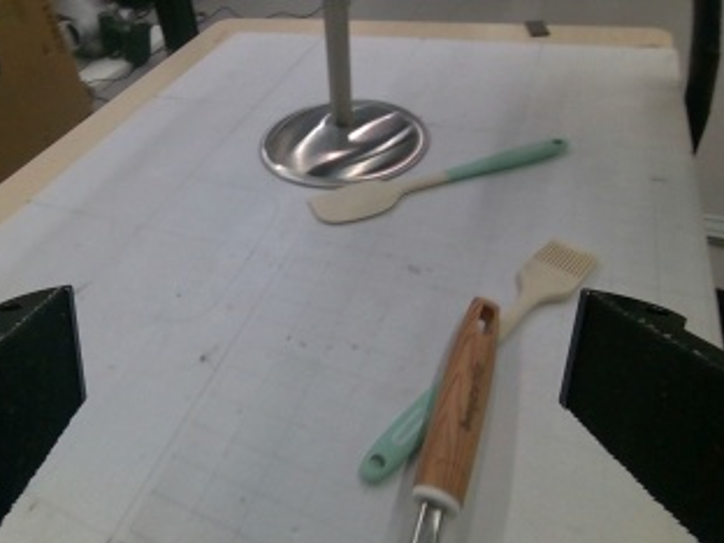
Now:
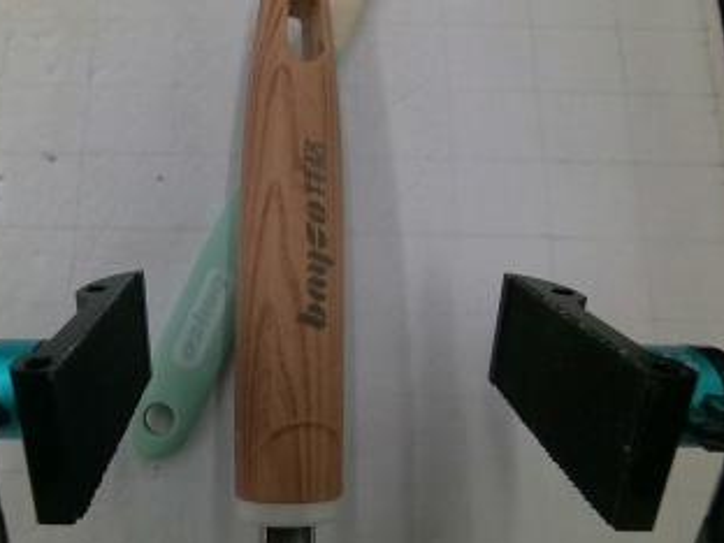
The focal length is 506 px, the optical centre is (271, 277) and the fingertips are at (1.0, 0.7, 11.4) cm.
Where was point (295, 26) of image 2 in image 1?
[482, 323]
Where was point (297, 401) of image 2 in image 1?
[451, 452]
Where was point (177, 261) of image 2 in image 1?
[402, 402]
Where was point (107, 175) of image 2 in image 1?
[378, 360]
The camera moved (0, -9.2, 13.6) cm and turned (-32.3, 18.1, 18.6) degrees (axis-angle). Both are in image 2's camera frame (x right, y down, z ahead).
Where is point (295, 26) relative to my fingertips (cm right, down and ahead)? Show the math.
Match in image 1: (482, 323)
Lens distortion: small
With the camera's turn undone = (482, 323) rotated by (32.3, -18.1, -18.6) degrees = (281, -22)
Parallax in y = -22 - 26 = -48 px
Pixels from centre = -22 - 277 = -299 px
Depth = (focal length * move down - pixels from centre * move ahead) / parallax = (506 * (-9.2) - (-299) * 13.6) / (-48) = (-4655.2 - (-4066.4)) / (-48) = -588.8 / (-48) = 12.3 cm
Right of the camera = (x - centre x) * depth / focal length = (295 - 271) * 12.3 / 506 = 0.6 cm
Down from the camera = (y - centre y) * depth / focal length = (26 - 277) * 12.3 / 506 = -6.1 cm
From the fingertips = (right, down, depth) - fingertips = (0.6, -6.1, 12.3) - (1.0, 0.7, 11.4) = (-0.4, -6.8, 0.9) cm
Between the fingers? no
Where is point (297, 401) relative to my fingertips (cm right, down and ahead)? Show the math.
Match in image 1: (451, 452)
Lens distortion: small
With the camera's turn undone = (451, 452) rotated by (32.3, -18.1, -18.6) degrees = (279, 122)
Parallax in y = 122 - 401 = -279 px
Pixels from centre = 122 - 277 = -155 px
Depth = (focal length * move down - pixels from centre * move ahead) / parallax = (506 * (-9.2) - (-155) * 13.6) / (-279) = (-4655.2 - (-2108)) / (-279) = -2547.2 / (-279) = 9.1 cm
Right of the camera = (x - centre x) * depth / focal length = (297 - 271) * 9.1 / 506 = 0.5 cm
Down from the camera = (y - centre y) * depth / focal length = (401 - 277) * 9.1 / 506 = 2.2 cm
From the fingertips = (right, down, depth) - fingertips = (0.5, 2.2, 9.1) - (1.0, 0.7, 11.4) = (-0.5, 1.5, -2.3) cm
Between the fingers? maybe
